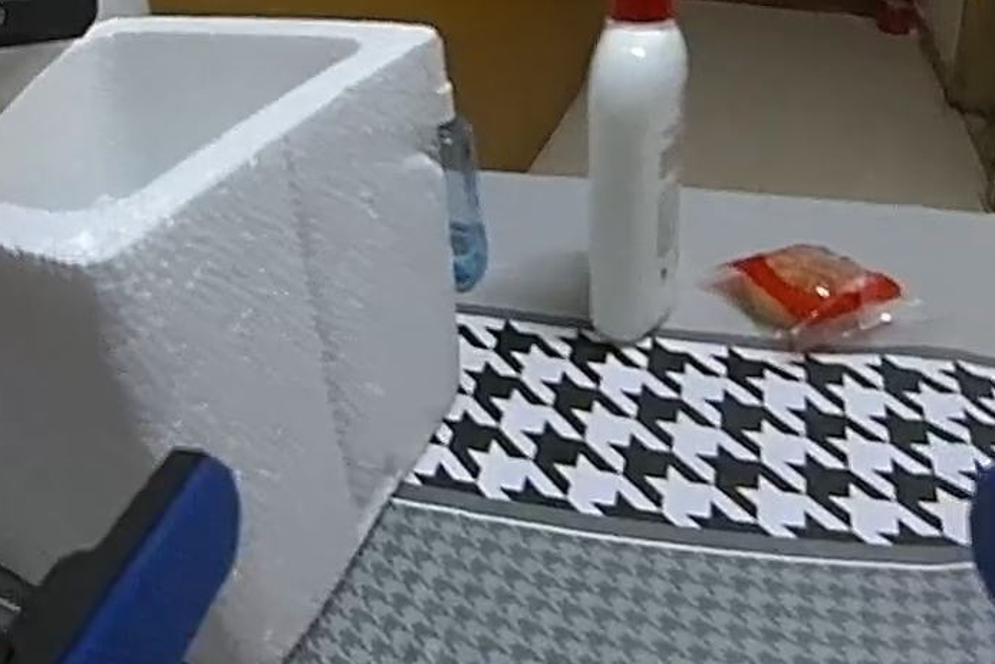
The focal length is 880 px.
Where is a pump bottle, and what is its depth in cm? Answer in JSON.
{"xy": [635, 176], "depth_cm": 37.4}
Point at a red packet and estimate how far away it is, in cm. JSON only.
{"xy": [807, 283], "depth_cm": 41.6}
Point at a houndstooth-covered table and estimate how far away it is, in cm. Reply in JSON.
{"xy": [888, 607], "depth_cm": 27.1}
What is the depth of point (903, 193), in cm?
226.1
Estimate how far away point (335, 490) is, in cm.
26.8
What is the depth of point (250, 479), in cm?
21.9
